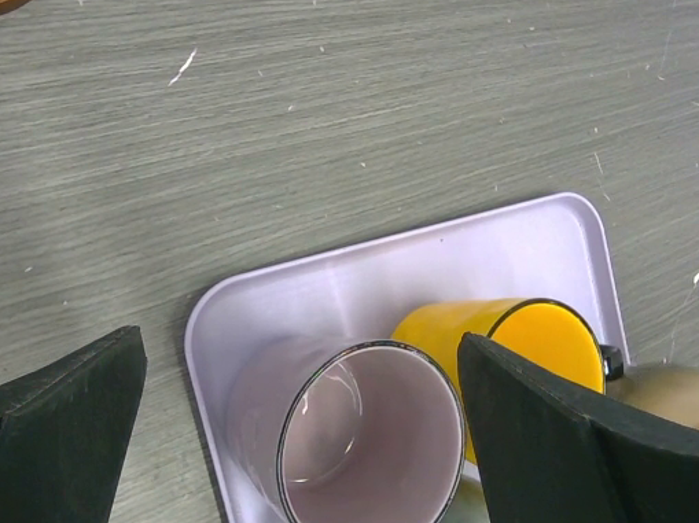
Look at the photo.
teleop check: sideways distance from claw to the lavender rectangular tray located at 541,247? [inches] Best guess: 6 in right.
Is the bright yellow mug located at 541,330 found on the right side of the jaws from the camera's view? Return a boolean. True
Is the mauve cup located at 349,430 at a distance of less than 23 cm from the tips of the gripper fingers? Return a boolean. True
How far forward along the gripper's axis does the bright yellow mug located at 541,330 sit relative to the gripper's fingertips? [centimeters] I'd say 7 cm.
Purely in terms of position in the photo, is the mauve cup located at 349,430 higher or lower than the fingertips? The mauve cup located at 349,430 is lower in the photo.
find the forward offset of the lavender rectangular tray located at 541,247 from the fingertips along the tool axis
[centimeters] About 17 cm along the axis.
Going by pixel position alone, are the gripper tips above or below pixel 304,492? In the image, the gripper tips are above pixel 304,492.
